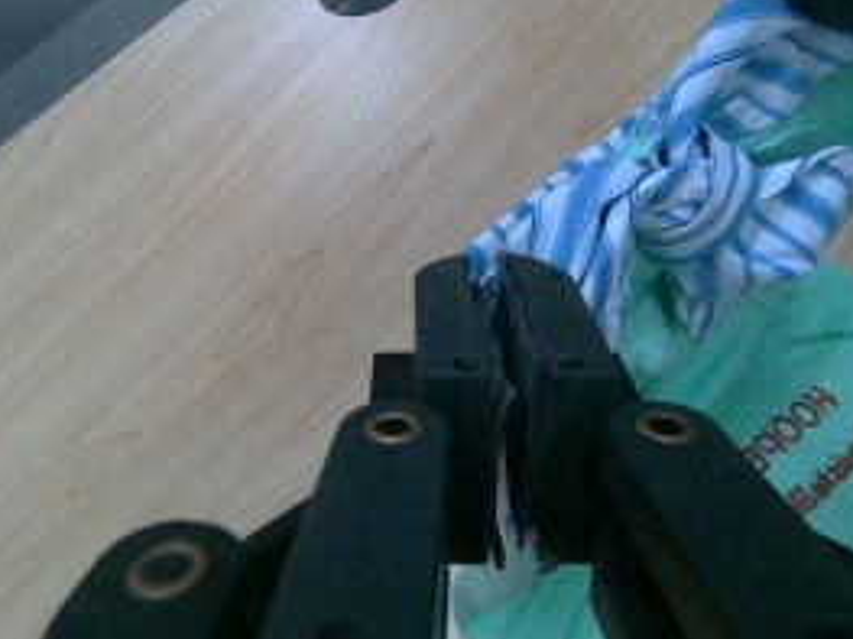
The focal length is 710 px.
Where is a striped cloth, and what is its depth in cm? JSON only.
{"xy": [731, 218], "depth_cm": 13.3}
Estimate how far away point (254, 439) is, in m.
0.25
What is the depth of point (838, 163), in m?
0.14
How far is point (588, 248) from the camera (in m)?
0.13
